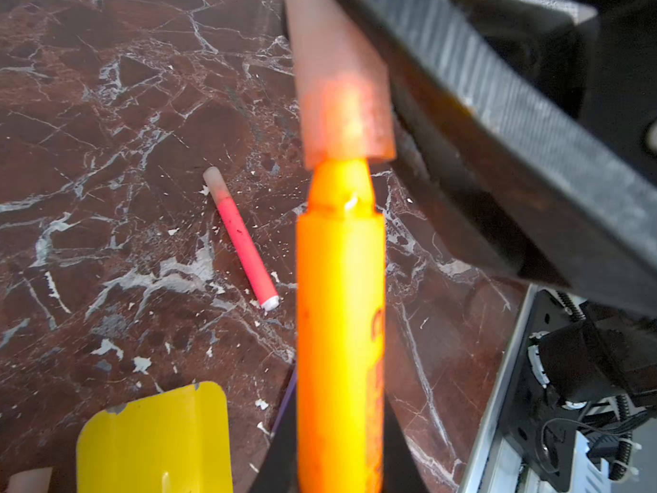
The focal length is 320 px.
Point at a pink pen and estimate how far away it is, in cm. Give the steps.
Position in the image: (264, 290)
Edges: (210, 167), (272, 308)
Size in pixels = √((272 - 210)² + (308 - 167)²) = 154 px
Actual size ≈ 13.5 cm
Distance from the camera = focal length · actual size / size in pixels = 320 · 13.5 / 154 = 28.1 cm
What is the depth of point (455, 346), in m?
0.32
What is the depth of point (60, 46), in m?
0.32
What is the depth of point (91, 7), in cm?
36.6
